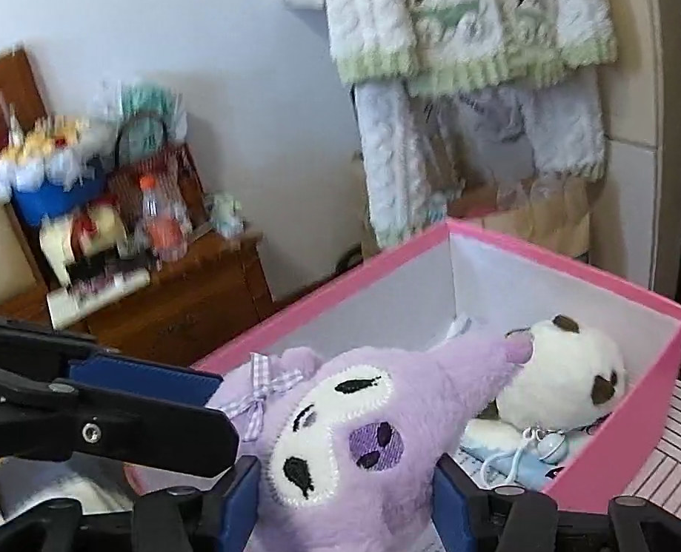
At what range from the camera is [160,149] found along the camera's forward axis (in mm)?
1245

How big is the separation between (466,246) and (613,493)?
21.3 cm

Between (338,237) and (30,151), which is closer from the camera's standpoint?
(30,151)

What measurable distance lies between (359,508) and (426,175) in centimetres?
97.0

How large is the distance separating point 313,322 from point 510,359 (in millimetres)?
221

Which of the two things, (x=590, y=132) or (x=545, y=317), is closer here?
(x=545, y=317)

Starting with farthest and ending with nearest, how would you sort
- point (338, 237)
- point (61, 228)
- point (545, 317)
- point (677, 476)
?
point (338, 237)
point (61, 228)
point (545, 317)
point (677, 476)

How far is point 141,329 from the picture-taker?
3.540 ft

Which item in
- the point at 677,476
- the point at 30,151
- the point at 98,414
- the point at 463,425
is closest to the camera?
the point at 98,414

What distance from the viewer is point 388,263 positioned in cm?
40.0

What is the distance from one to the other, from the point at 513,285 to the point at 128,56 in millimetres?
1191

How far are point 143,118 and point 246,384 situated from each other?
1164 millimetres

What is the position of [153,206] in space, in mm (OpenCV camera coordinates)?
(-384, -151, 1094)

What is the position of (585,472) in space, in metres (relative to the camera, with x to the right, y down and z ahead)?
(0.115, 0.089, 0.228)

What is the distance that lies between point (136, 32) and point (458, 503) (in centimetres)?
138.8

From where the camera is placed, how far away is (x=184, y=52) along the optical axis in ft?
4.240

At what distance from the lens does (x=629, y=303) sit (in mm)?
311

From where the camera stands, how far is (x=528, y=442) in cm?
32.0

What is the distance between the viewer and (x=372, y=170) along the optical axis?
102.3 centimetres

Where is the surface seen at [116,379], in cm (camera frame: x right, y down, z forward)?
(-8.3, 3.7, 19.1)

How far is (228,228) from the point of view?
1161 millimetres

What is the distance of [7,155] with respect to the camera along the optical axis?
1.005 meters

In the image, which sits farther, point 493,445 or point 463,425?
point 493,445
